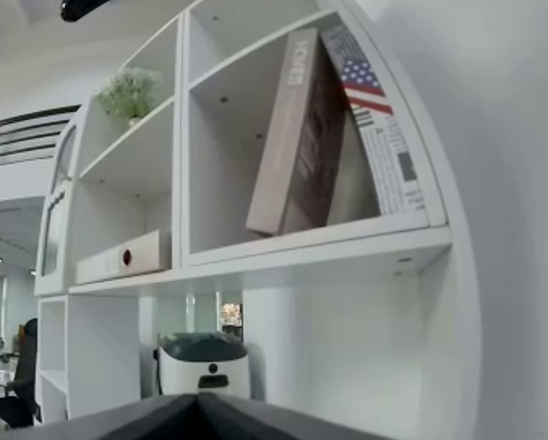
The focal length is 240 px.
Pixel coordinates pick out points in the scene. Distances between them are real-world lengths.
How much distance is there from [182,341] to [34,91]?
3.839m

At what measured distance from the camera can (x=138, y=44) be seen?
3002 millimetres

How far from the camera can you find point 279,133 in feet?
0.895

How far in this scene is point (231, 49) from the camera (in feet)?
2.008

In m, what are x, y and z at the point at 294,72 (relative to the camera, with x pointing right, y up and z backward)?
(0.031, 0.176, -0.288)

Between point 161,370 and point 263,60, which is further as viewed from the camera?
point 161,370

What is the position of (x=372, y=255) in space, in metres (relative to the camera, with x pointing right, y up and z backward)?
(0.086, -0.029, -0.217)

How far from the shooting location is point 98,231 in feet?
1.793

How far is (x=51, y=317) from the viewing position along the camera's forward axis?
0.516 meters

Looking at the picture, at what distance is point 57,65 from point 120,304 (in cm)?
413.2

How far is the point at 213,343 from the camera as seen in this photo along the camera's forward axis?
1.196 m

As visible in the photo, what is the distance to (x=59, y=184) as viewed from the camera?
598 mm

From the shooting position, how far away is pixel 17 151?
1901 millimetres

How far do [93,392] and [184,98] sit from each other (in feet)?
2.285

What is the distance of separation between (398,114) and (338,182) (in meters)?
0.218

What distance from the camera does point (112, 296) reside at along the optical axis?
51.7 centimetres

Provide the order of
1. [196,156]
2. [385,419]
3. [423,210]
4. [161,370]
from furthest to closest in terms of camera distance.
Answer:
[161,370], [385,419], [196,156], [423,210]

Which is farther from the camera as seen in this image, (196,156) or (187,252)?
(196,156)

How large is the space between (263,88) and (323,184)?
20.0cm

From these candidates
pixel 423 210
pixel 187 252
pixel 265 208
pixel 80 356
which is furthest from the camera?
pixel 80 356

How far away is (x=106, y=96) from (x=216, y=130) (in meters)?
0.418

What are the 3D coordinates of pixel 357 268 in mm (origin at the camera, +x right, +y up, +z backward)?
(98, -53, -286)

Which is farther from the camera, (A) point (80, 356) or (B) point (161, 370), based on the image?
(B) point (161, 370)
